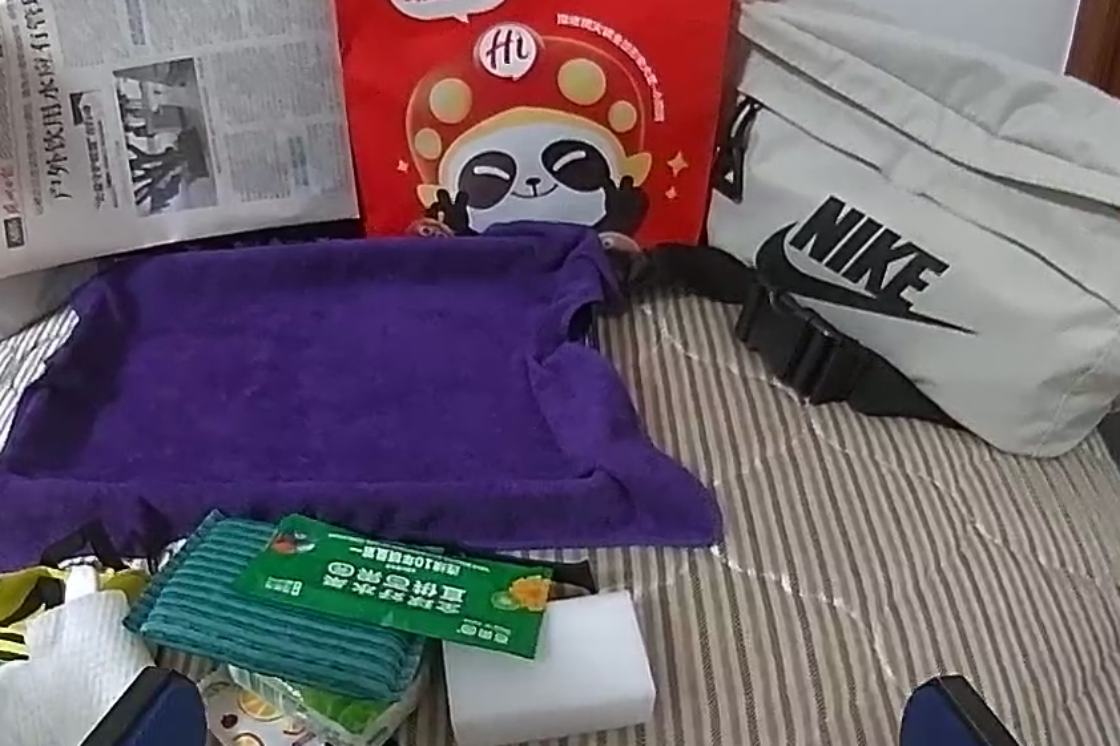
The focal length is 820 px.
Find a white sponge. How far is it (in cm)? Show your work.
Position in the image: (552, 689)
Edge pixels: (445, 687), (647, 654)
Size in the image = √((647 − 445)² + (687 − 654)²) = 205 px
Physical size ≈ 8.0 cm
Depth = focal length × physical size ÷ size in the image = 820 × 8.0 ÷ 205 = 32.0 cm
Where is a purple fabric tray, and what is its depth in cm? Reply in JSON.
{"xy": [325, 390], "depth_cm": 45.8}
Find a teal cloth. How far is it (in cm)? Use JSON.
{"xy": [270, 615], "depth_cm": 30.1}
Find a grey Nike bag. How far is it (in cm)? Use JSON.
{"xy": [977, 230], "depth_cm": 37.8}
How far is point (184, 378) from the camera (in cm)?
46.9
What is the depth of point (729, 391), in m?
0.461
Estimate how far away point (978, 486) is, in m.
0.408
